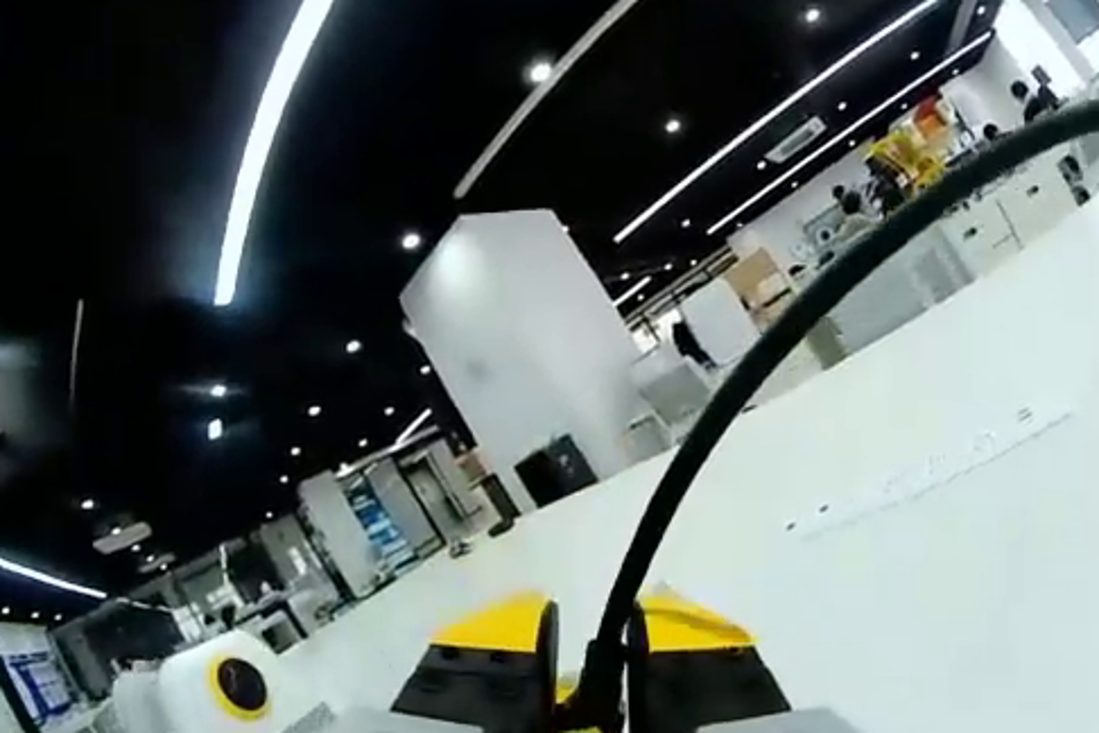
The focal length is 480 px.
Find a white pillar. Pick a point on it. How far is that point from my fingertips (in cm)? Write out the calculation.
Where the fingertips would meet: at (628, 563), depth: about 12.8 cm
White pillar: at (528, 345), depth: about 294.7 cm
Forward = object depth - fingertip depth = 294.7 - 12.8 = 281.9 cm
Right of the fingertips: about -38.5 cm
Down from the fingertips: about -19.6 cm
Total distance = sqrt(forward^2 + right^2 + down^2) = sqrt(281.9^2 + (-38.5)^2 + (-19.6)^2) = 285.2 cm
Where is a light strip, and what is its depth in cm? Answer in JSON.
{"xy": [713, 159], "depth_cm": 447.0}
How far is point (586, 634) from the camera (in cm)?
41.4
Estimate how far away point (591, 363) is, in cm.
318.0
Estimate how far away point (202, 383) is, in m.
3.002
